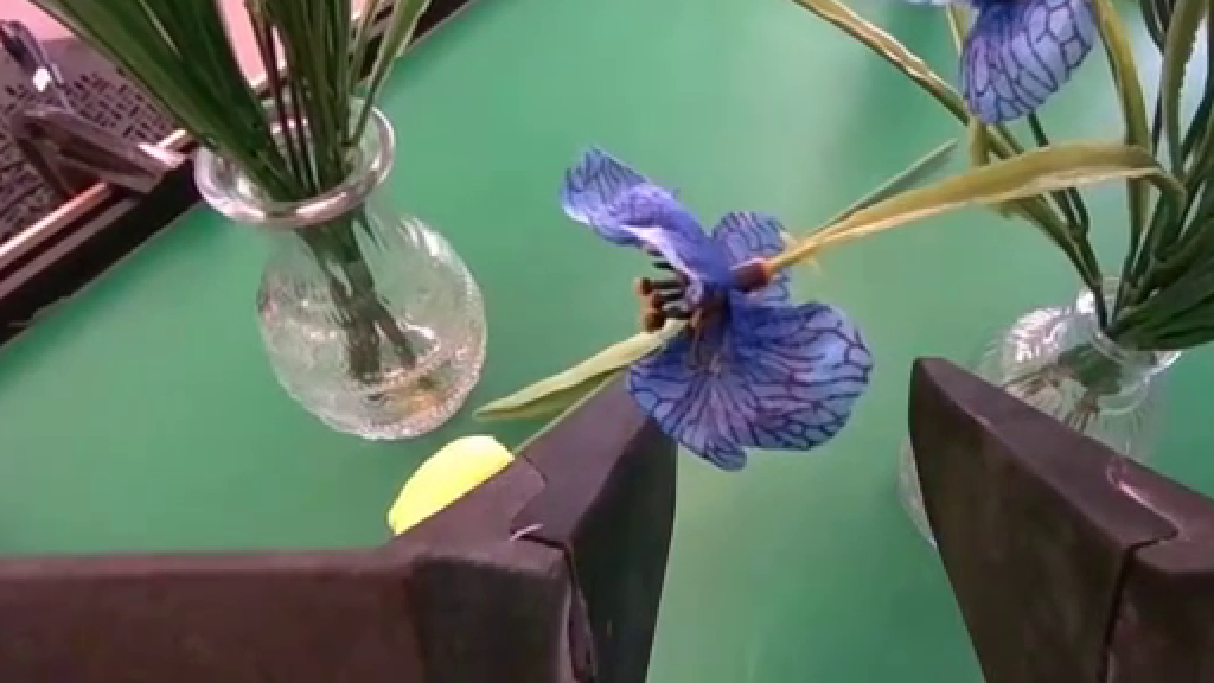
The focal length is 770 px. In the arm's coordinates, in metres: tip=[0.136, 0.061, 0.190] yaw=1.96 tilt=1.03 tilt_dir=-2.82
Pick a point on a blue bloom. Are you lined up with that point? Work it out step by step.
Blue bloom: pixel (755, 378)
Going straight down, the gripper lands at: (692, 676)
Gap right in the image ≈ -0.009 m (measured parallel to the ground, though from here the point appears right of the landing spot)
Gap up in the image ≈ -0.011 m (measured parallel to the ground, though from here the point appears above the landing spot)
Image right, in the arm's axes = (cos(yaw), sin(yaw)) = (cos(1.96), sin(1.96)) = (-0.379, 0.925)
Image up, in the arm's axes = (-sin(yaw), cos(yaw)) = (-0.925, -0.379)
Move = gap right × image right + gap up × image up = -0.009 × (-0.379, 0.925) + (-0.011) × (-0.925, -0.379) = (0.014, -0.004) m
Target = tip + move = (0.136, 0.061) + (0.014, -0.004) = (0.150, 0.057) m
Distance to move = √(0.014² + (-0.004)²) = 0.015 m
Lined up (within 0.02 m)? 0.015 < 0.02, so yes
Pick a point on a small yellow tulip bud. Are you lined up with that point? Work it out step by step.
Small yellow tulip bud: pixel (470, 458)
Going straight down, the gripper lands at: (692, 676)
Gap right in the image ≈ -0.080 m
Gap up in the image ≈ 0.061 m
Image right, in the arm's axes = (cos(yaw), sin(yaw)) = (cos(1.96), sin(1.96)) = (-0.379, 0.925)
Image up, in the arm's axes = (-sin(yaw), cos(yaw)) = (-0.925, -0.379)
Move = gap right × image right + gap up × image up = -0.080 × (-0.379, 0.925) + 0.061 × (-0.925, -0.379) = (-0.026, -0.097) m
Target = tip + move = (0.136, 0.061) + (-0.026, -0.097) = (0.110, -0.036) m
Distance to move = √((-0.026)² + (-0.097)²) = 0.100 m
Lined up (within 0.02 m)? 0.100 ≥ 0.02, so no
